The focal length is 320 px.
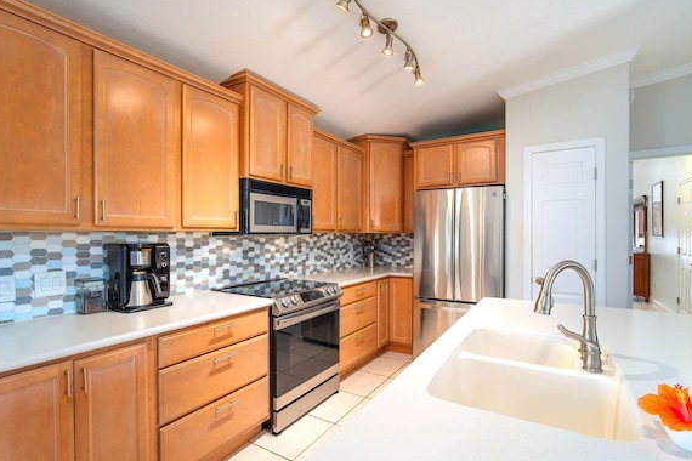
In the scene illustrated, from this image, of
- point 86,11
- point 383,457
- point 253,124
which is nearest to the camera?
point 383,457

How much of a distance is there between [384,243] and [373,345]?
1.40m

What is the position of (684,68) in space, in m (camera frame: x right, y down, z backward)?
(2.81, -1.34, -2.63)

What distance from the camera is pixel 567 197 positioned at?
2.67m

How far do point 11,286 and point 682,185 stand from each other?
7.03 m

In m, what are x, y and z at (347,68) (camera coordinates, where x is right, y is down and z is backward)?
(0.02, -1.17, -2.37)

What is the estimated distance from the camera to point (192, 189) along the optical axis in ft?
6.51

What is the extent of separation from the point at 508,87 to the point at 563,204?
1139 mm

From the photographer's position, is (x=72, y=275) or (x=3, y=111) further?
(x=72, y=275)

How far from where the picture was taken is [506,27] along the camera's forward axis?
6.56 feet

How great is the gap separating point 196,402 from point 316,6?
2.17 meters

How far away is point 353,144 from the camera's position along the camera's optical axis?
3.56 meters

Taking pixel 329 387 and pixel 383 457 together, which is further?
pixel 329 387

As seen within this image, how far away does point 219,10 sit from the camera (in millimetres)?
1712

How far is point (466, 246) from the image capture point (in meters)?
3.06

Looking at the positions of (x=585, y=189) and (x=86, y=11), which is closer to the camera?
(x=86, y=11)

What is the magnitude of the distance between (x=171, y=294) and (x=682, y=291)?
633cm

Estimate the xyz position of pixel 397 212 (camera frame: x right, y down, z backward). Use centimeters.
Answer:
(60, -20, -373)

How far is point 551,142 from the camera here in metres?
2.75

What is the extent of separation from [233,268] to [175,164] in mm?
971

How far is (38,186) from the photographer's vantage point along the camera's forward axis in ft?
4.69

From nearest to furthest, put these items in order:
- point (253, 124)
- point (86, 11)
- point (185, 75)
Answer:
point (86, 11) < point (185, 75) < point (253, 124)

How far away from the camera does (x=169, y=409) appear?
5.19 feet
